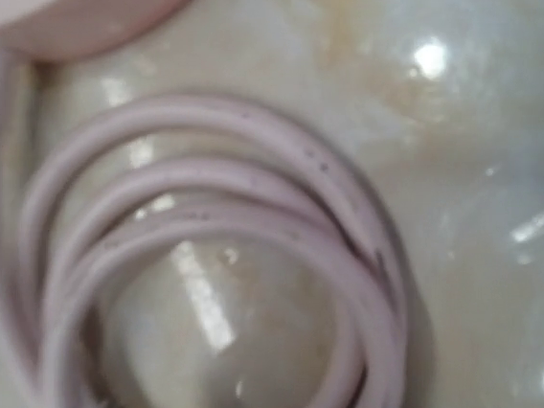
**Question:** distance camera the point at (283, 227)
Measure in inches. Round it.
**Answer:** 4 inches

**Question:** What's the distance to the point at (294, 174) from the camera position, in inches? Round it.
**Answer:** 4 inches

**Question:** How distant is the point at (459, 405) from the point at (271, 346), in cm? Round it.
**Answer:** 4 centimeters

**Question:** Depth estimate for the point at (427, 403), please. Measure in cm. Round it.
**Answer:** 10 centimeters

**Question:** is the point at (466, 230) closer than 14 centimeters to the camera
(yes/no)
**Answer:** Yes

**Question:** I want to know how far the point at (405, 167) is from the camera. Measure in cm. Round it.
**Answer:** 10 centimeters

